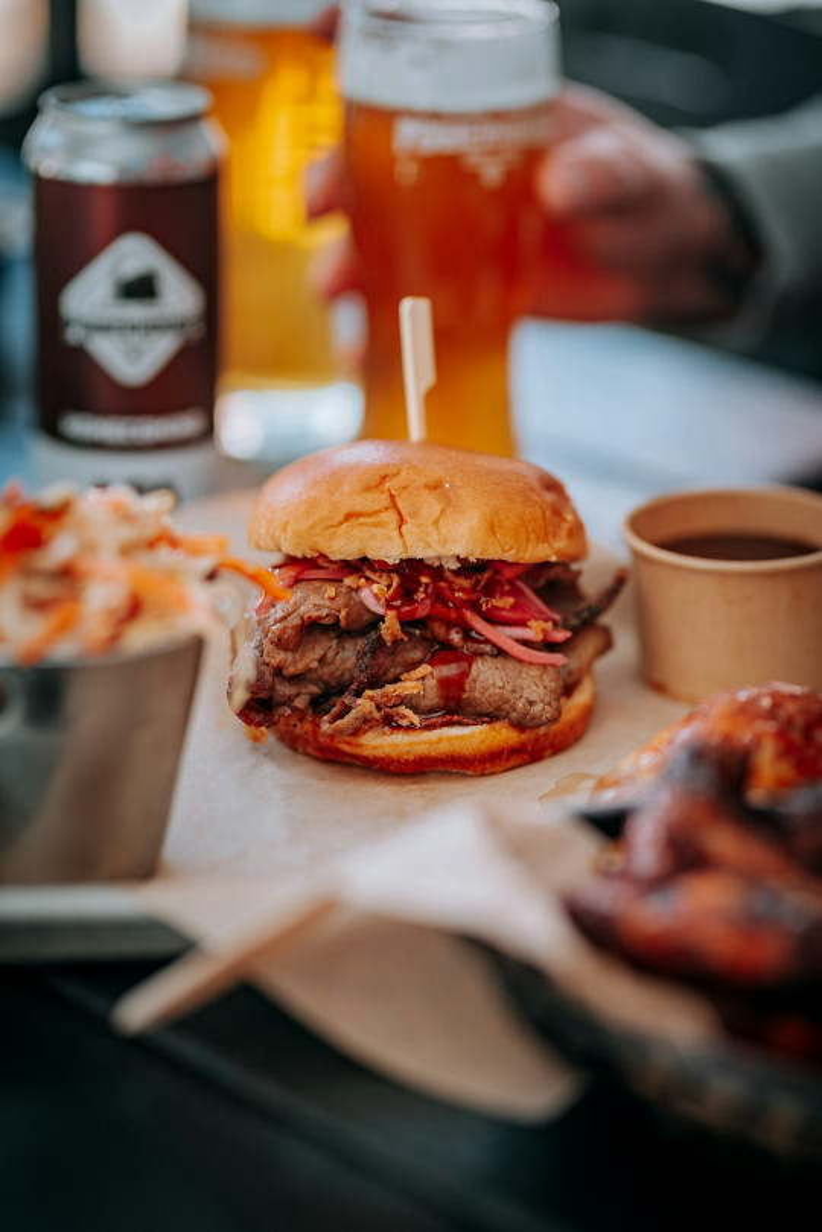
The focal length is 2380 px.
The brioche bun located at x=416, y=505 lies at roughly 66.5 centimeters from the camera.
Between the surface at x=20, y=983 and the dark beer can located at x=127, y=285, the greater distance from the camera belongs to the dark beer can located at x=127, y=285.
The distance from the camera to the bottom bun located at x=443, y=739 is 66.0 centimeters.
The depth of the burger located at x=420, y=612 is 67.1 centimeters.
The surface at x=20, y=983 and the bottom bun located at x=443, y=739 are 15.9 centimeters apart.
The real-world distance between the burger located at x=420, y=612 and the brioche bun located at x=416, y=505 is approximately 3.1 centimeters.
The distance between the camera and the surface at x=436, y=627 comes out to 67.7 centimeters.
